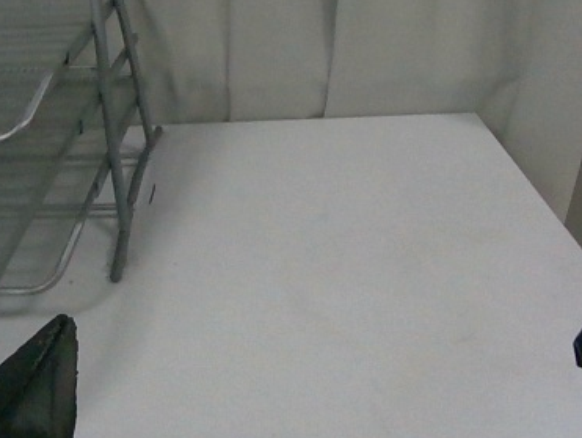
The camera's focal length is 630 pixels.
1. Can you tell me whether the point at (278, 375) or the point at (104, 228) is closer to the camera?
point at (278, 375)
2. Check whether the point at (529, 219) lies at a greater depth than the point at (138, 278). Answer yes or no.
yes
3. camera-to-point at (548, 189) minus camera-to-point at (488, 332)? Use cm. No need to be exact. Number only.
31
